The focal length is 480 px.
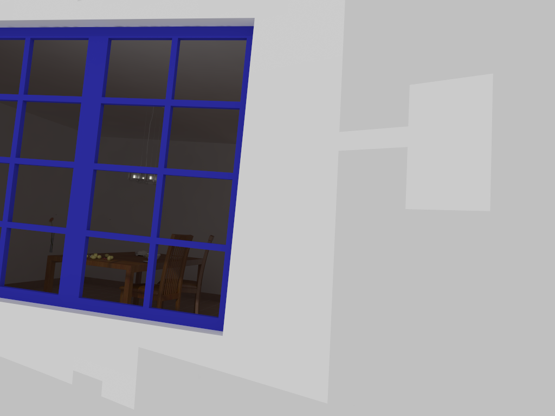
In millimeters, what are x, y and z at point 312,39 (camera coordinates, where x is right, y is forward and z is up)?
(153, 2105, 737)

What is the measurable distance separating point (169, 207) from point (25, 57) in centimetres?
539

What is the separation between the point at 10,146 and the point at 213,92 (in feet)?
11.3

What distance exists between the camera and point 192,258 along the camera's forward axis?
6.01 meters

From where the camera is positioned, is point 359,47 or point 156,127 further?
point 156,127

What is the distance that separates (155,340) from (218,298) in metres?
5.45

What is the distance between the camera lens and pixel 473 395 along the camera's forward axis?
1.86 metres

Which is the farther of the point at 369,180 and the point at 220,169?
the point at 220,169

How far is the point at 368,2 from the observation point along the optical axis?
6.76 feet

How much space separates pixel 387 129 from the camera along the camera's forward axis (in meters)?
2.01

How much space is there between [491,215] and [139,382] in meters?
1.69

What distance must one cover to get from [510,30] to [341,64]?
677 mm

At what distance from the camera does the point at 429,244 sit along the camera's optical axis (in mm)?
1937

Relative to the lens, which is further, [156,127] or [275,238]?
[156,127]

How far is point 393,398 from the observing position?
1929mm

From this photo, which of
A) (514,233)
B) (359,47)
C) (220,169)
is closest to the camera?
(514,233)

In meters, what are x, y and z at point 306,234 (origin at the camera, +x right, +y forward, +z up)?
(0.12, 2.05, -0.11)

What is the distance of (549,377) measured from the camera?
181 cm

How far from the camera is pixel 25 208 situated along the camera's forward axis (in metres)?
6.84

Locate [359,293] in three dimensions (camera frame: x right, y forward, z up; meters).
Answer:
(0.34, 1.99, -0.36)

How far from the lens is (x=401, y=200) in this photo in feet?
6.48

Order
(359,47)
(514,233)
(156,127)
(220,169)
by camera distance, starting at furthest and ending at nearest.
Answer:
(220,169) > (156,127) > (359,47) > (514,233)

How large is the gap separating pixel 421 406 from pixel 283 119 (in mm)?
1311
